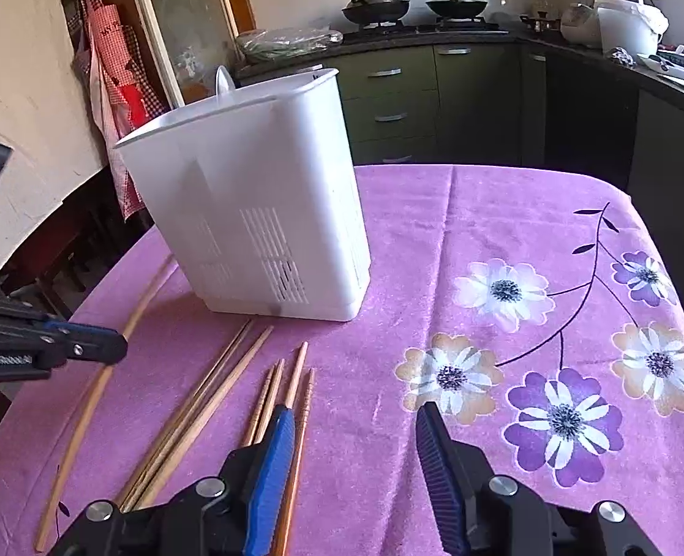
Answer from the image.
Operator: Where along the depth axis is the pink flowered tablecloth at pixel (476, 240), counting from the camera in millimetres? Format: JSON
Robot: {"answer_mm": 304}
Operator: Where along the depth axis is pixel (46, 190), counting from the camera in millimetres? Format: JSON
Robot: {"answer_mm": 844}
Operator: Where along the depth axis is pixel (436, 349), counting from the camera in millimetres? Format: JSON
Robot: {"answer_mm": 227}
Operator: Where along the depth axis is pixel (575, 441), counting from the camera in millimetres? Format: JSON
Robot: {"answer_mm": 158}
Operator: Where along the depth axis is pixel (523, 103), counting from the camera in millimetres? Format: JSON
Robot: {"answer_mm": 1487}
